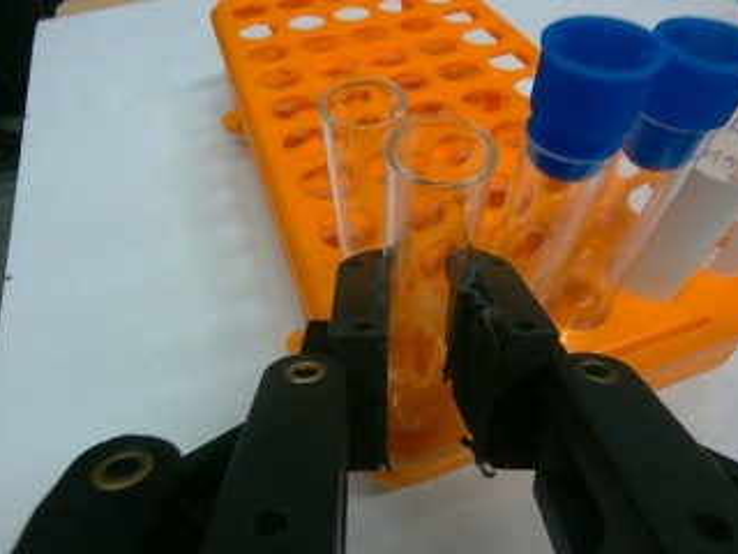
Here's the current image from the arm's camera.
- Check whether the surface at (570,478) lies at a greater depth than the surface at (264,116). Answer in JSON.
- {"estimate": false}
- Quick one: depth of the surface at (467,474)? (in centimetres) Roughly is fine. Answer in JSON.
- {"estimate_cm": 15}
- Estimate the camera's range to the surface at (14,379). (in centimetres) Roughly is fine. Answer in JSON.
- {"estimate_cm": 18}
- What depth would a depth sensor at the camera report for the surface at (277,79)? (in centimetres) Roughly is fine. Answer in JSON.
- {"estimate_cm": 20}
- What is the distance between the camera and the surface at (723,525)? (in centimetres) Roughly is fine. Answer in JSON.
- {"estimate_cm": 5}
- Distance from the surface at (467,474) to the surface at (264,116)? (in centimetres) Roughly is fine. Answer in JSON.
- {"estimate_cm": 14}
